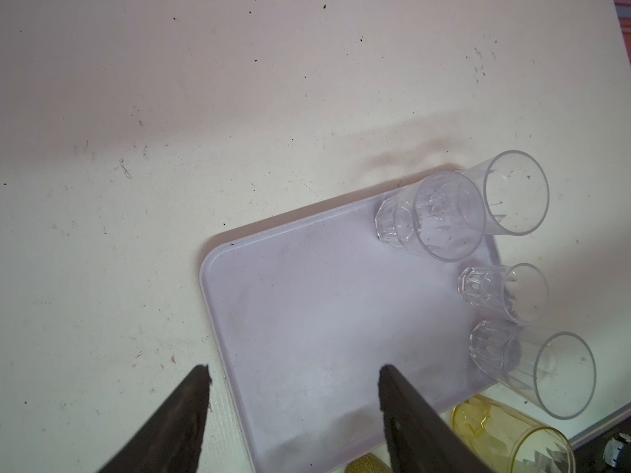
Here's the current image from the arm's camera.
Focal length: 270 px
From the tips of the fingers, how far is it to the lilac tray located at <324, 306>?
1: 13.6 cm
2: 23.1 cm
2

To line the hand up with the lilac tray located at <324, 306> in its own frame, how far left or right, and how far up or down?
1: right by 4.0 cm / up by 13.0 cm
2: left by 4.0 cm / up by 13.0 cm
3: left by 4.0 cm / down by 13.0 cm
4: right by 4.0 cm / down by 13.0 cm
4

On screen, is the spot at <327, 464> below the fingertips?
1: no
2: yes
2

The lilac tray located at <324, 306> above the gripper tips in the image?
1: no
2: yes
2

